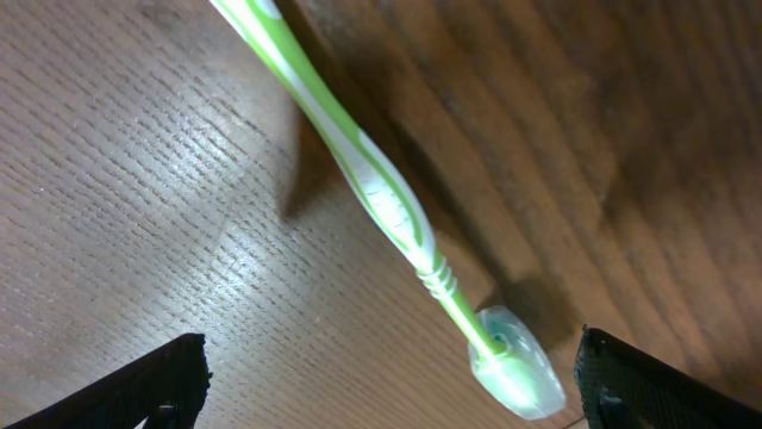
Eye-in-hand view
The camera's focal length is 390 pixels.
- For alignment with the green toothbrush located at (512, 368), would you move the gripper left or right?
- right
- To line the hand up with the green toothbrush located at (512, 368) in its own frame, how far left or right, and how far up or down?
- right: 4.0 centimetres / down: 2.1 centimetres
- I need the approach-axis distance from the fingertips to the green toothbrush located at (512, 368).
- 1.4 centimetres
